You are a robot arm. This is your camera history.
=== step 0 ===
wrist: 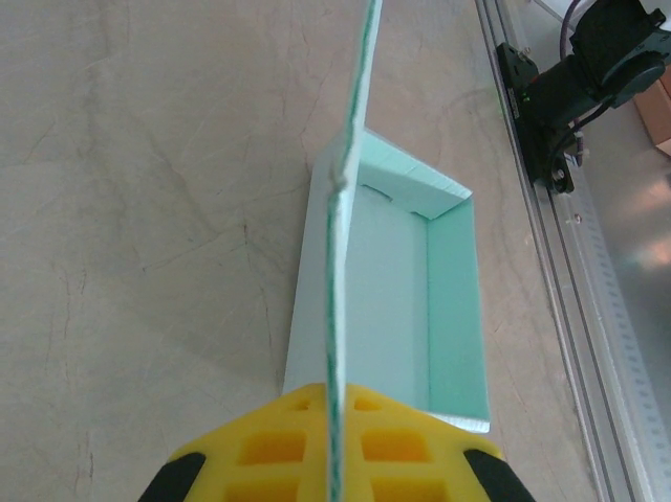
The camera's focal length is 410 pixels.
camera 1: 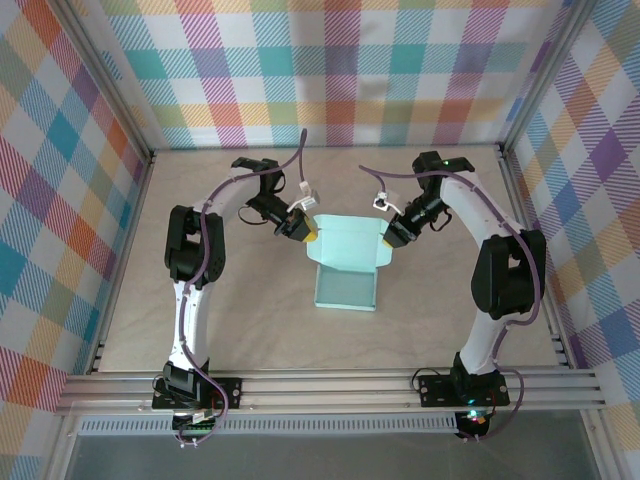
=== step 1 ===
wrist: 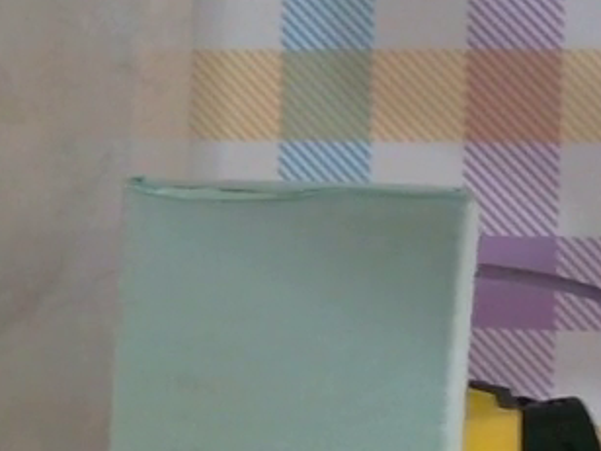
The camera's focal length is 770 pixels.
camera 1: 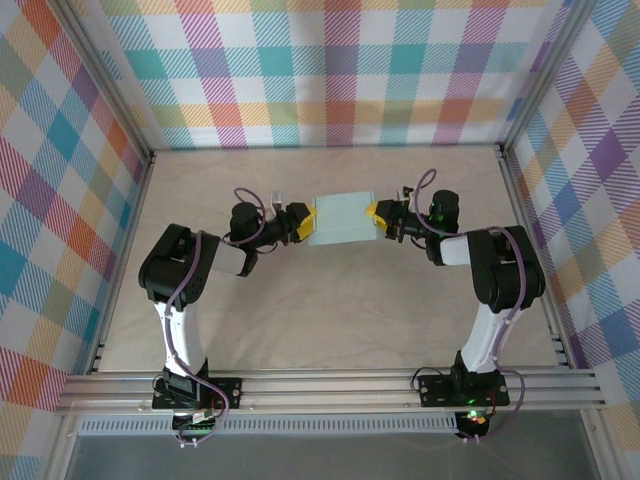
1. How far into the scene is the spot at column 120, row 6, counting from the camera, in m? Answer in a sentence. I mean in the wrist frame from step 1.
The distance from the camera to the spot at column 120, row 6 is 0.451 metres.
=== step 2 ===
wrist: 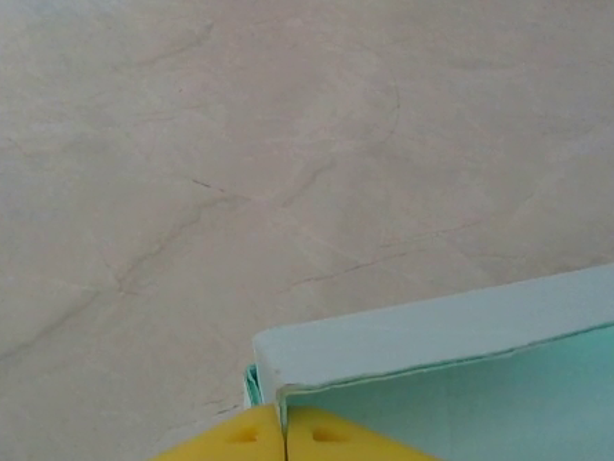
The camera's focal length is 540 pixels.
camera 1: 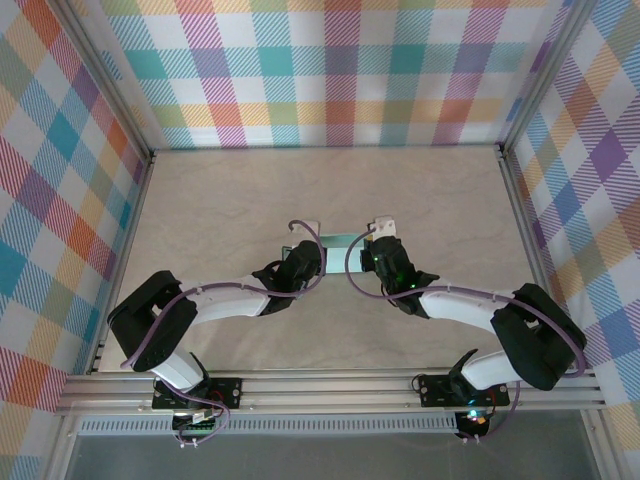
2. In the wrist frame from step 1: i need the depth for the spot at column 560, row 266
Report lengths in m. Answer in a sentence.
Relative to the camera, the spot at column 560, row 266 sits at a depth of 0.737 metres.
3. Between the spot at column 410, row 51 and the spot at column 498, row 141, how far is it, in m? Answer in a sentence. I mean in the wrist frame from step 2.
The actual distance between the spot at column 498, row 141 and the spot at column 410, row 51 is close to 0.089 metres.
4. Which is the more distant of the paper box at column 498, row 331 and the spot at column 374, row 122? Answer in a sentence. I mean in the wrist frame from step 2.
For the paper box at column 498, row 331 versus the spot at column 374, row 122, the deeper object is the spot at column 374, row 122.
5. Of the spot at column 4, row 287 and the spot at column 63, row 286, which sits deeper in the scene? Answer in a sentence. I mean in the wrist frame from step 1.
Looking at the spot at column 4, row 287 and the spot at column 63, row 286, the one further back is the spot at column 63, row 286.
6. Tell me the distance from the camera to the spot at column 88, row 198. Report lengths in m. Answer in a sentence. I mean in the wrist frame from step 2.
Measured from the camera, the spot at column 88, row 198 is 0.261 metres away.
